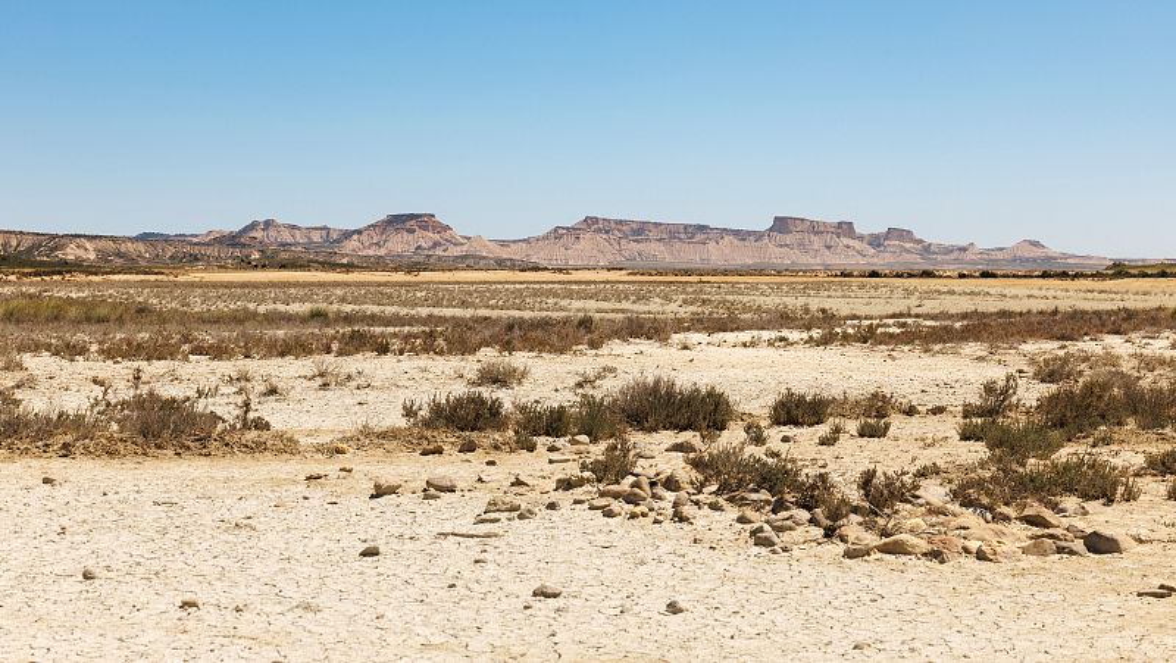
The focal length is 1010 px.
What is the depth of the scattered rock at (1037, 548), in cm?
794.9
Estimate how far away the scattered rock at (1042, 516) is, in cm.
875.8
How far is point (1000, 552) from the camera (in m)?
7.883
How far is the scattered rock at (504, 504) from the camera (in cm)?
953.5
